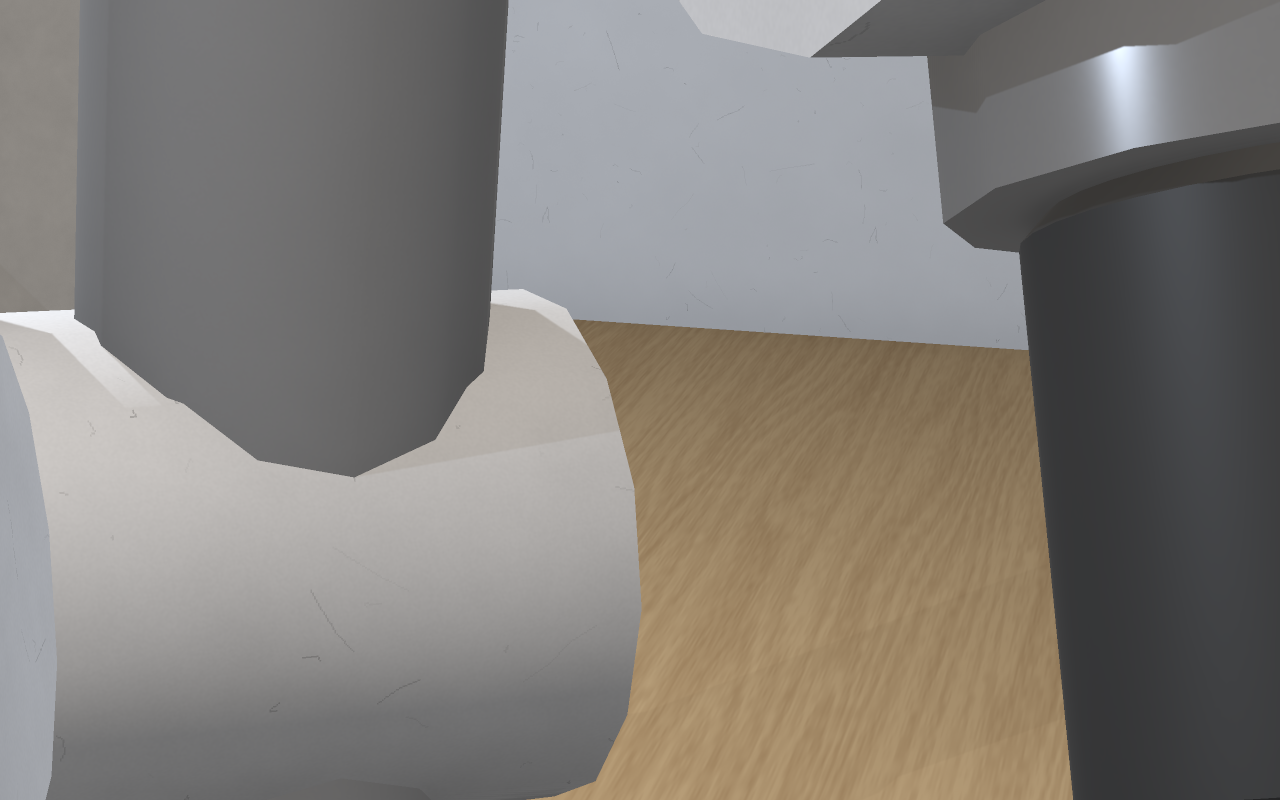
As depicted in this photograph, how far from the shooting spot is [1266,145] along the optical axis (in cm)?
28.5

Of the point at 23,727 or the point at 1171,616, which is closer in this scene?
the point at 1171,616

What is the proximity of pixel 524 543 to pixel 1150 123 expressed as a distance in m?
0.342

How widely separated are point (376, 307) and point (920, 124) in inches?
46.87

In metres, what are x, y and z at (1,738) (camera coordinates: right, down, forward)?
(-0.128, 0.068, 0.623)

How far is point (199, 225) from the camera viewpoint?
58.5 cm

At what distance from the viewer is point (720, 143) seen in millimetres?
1780

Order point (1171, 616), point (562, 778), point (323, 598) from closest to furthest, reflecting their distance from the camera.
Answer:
point (1171, 616) → point (323, 598) → point (562, 778)

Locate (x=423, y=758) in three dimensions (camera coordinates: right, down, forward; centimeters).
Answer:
(-4.3, 7.2, 62.0)

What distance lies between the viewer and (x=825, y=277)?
1.785 meters

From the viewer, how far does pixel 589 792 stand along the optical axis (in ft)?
3.341

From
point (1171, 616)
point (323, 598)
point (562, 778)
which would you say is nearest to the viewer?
point (1171, 616)

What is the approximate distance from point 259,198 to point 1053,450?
300 millimetres

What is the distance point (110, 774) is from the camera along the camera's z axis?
590 millimetres

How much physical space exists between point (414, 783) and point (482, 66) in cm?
14.5

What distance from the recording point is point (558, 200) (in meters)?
1.804

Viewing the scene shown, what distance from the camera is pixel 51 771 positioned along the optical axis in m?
0.584

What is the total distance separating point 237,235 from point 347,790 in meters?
0.115

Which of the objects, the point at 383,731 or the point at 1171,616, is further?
the point at 383,731

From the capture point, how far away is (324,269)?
0.587 meters

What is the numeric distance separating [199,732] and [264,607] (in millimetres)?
27

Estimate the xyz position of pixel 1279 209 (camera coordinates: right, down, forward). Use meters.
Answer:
(0.058, -0.017, 0.282)

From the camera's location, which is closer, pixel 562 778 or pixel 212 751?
pixel 212 751
